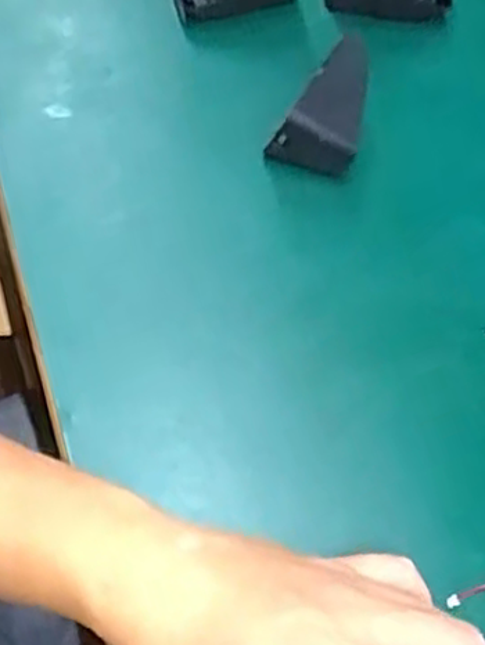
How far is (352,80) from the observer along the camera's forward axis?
1.501 feet

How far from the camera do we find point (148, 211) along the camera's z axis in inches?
18.23

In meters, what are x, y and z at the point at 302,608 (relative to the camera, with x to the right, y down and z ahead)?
(0.023, 0.107, 0.333)

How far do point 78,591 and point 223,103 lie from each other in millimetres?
266

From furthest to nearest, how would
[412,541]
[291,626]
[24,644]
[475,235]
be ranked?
1. [24,644]
2. [475,235]
3. [412,541]
4. [291,626]

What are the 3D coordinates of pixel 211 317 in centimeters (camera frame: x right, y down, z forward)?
(-1.6, -0.2, 45.2)

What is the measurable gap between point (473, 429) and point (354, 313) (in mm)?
80

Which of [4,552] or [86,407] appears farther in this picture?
[86,407]

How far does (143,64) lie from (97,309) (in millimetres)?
139

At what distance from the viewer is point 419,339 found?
0.447 m

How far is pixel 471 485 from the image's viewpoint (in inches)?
16.46

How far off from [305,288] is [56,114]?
0.527ft

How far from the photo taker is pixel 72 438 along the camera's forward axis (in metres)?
0.423

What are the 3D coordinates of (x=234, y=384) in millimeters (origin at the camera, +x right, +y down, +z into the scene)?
(-4, 30, 439)

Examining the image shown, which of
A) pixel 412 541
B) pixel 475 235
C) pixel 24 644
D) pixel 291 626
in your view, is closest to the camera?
pixel 291 626

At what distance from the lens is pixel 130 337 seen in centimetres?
44.5

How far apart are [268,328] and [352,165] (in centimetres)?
9.5

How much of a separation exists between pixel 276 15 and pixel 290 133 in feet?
0.264

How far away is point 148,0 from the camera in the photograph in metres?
0.497

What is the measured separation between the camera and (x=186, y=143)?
475mm

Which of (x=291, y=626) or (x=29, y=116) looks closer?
(x=291, y=626)

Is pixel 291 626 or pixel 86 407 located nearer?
pixel 291 626

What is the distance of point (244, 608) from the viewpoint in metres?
0.331
